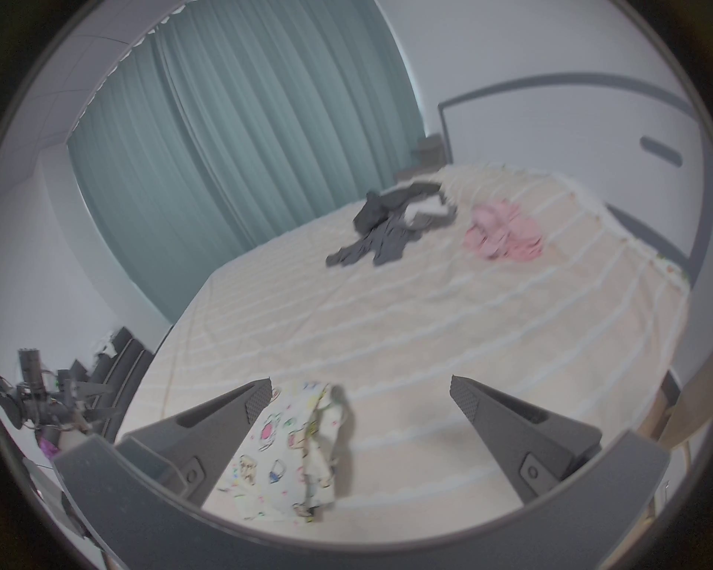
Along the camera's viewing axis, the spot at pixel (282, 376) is 357 millimetres out.
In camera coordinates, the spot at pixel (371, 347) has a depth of 343 millimetres.
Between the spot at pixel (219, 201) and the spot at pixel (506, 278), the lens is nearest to the spot at pixel (506, 278).
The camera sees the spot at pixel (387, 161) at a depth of 1405 millimetres.
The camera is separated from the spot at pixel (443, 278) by 404 millimetres.
